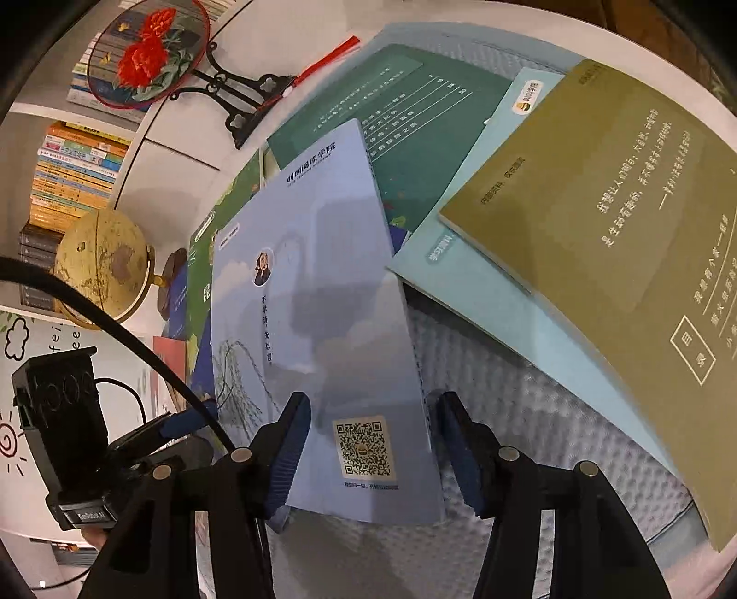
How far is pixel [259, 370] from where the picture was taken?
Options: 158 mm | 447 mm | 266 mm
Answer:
158 mm
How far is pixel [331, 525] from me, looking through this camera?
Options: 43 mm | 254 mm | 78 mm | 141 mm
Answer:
141 mm
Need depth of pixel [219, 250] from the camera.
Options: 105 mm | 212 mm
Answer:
212 mm
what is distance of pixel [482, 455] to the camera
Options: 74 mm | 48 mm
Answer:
74 mm
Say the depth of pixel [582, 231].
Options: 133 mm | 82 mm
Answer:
82 mm
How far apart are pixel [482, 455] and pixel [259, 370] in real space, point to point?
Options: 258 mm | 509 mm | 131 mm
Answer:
131 mm
